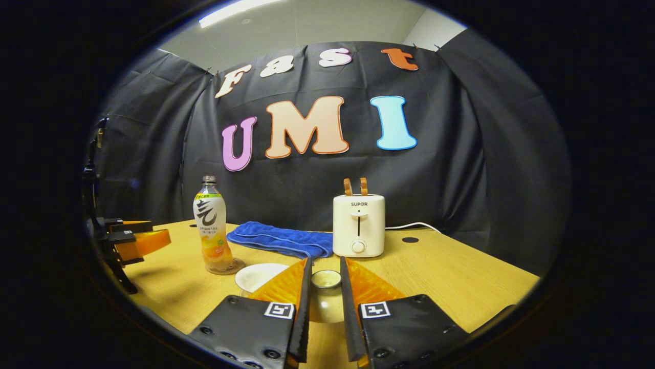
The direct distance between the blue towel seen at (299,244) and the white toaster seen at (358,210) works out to 19.7 cm.
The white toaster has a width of 12.8 cm.
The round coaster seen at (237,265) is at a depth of 30.0 cm.
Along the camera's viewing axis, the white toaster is 37.6 cm out.
